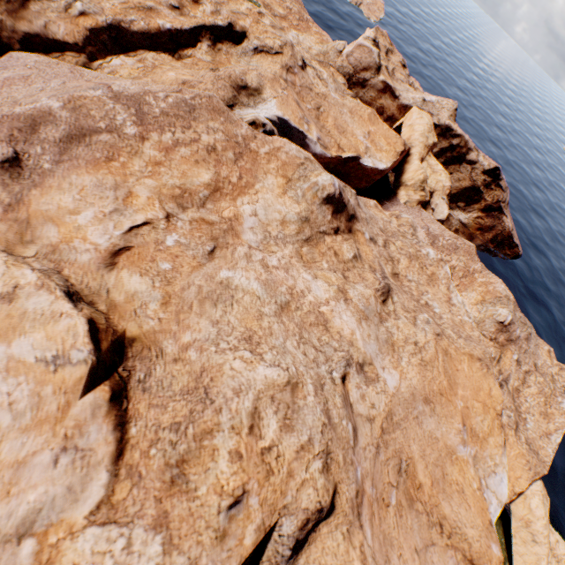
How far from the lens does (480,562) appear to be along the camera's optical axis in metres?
15.1

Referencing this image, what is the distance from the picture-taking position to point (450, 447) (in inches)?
701

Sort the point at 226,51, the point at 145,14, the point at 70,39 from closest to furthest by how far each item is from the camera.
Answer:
the point at 70,39 < the point at 145,14 < the point at 226,51

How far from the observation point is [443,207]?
143 ft

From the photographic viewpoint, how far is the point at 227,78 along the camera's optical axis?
23.6m

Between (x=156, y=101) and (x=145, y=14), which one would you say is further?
(x=145, y=14)

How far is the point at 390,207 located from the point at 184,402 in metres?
36.8

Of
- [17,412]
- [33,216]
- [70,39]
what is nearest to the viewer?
[17,412]

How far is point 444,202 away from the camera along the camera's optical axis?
143 ft

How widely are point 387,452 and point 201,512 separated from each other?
10.5 m

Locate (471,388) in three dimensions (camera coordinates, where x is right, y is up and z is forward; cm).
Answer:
(1324, -744, 1975)

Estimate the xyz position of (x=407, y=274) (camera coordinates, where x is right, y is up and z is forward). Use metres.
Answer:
(11.47, 0.69, 25.94)

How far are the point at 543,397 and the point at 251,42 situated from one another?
5124 cm

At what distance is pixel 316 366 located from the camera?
15117 mm

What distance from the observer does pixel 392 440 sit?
639 inches

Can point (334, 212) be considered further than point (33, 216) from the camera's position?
Yes

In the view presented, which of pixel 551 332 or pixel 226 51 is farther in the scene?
pixel 551 332

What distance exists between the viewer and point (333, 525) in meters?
12.2

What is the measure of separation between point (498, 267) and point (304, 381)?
2334 inches

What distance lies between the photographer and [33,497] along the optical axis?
355 inches

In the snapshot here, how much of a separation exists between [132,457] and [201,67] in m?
31.6

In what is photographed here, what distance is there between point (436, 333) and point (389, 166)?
23961 millimetres

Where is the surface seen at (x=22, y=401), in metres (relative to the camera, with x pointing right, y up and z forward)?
(-8.96, -4.09, 9.73)
